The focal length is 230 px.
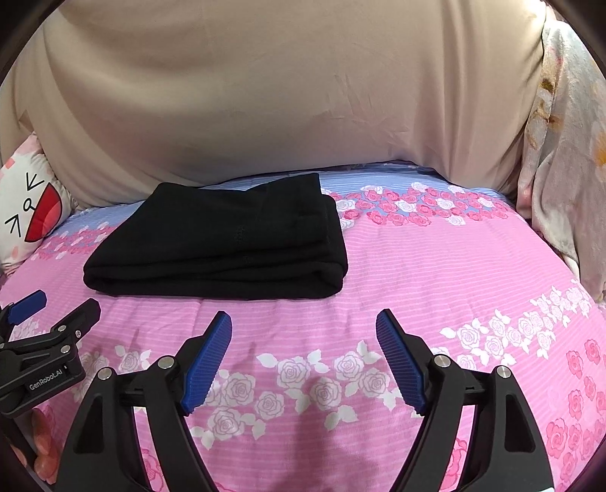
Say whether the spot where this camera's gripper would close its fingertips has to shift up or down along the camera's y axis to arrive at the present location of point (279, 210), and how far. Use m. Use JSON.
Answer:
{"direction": "up", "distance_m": 0.083}

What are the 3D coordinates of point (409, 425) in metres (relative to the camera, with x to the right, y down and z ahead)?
(0.068, 0.111, 0.112)

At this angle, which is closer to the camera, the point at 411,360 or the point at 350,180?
the point at 411,360

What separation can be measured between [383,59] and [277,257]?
35.8 cm

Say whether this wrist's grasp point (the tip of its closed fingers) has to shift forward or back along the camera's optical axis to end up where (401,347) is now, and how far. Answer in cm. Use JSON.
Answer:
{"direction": "back", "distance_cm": 4.5}

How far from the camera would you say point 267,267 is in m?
0.210

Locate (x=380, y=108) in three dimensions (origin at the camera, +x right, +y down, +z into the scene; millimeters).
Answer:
(133, -251, 333)

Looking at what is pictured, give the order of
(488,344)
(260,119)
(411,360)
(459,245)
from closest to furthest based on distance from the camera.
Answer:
(411,360), (488,344), (459,245), (260,119)

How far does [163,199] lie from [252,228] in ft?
0.679

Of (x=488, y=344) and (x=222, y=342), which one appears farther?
(x=488, y=344)

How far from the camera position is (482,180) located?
15.63 inches

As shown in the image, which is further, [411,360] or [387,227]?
[387,227]

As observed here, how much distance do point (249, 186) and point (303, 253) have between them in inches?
11.43

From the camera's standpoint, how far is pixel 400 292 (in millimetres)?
213

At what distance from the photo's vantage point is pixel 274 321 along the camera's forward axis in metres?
0.192

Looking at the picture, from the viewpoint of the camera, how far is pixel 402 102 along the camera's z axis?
0.325 m

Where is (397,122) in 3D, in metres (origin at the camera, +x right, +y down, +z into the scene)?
(0.170, -0.241, 0.356)

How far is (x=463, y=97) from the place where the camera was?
29.1 cm

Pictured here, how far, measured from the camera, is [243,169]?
1.413 ft

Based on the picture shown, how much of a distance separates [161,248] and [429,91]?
1.580ft

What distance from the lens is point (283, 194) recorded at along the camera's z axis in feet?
0.901

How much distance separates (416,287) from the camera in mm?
216

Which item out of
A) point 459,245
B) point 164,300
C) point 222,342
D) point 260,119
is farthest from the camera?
point 260,119

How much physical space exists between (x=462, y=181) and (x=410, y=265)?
1.074 feet

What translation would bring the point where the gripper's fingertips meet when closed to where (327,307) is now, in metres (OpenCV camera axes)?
(0.019, 0.010, 0.075)

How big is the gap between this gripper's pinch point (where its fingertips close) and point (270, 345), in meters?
0.062

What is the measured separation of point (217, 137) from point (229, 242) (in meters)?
0.257
